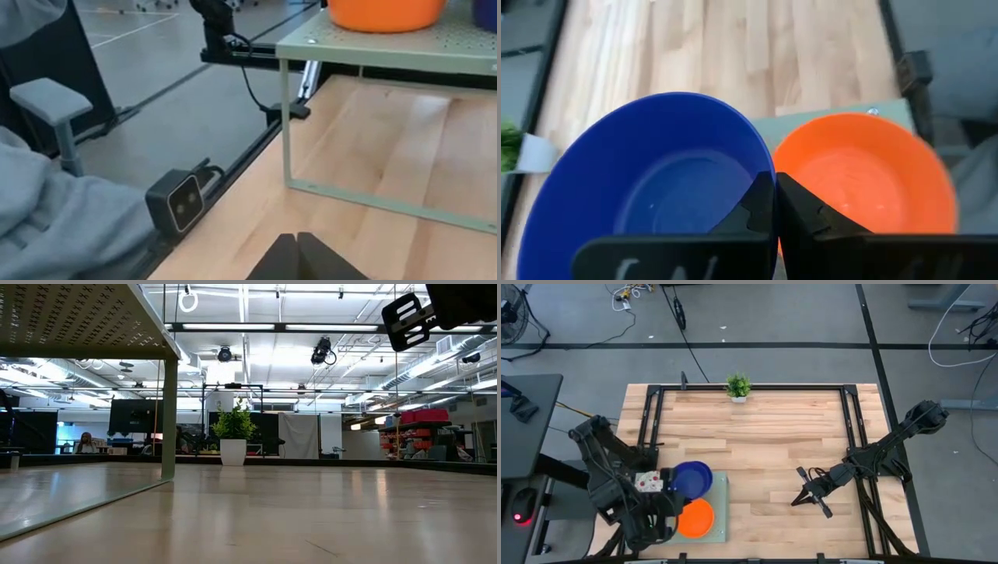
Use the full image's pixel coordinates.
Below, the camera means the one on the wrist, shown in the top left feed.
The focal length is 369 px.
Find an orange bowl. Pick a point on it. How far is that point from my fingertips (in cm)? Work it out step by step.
Where the fingertips would meet: at (297, 250), depth ≈ 10.9 cm
Orange bowl: at (384, 3), depth ≈ 30.3 cm
Forward = object depth − fingertip depth = 30.3 − 10.9 = 19.4 cm
Right of the fingertips ≈ 9.1 cm
Down from the fingertips ≈ -17.1 cm
Total distance = √(forward² + right² + down²) = √(19.4² + 9.1² + (-17.1)²) = 27.4 cm
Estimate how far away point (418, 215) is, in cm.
35.4
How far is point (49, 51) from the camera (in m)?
2.071
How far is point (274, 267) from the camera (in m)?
0.081
